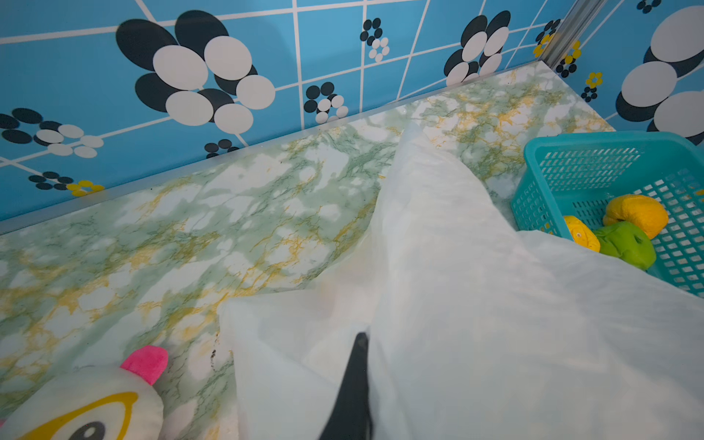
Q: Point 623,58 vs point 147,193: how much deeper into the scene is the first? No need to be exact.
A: 0.13 m.
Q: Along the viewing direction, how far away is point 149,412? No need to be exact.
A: 0.23 m.
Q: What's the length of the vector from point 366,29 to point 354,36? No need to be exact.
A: 0.02 m.
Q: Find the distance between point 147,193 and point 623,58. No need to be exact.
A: 0.89 m.
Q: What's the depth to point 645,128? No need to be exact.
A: 0.50 m.
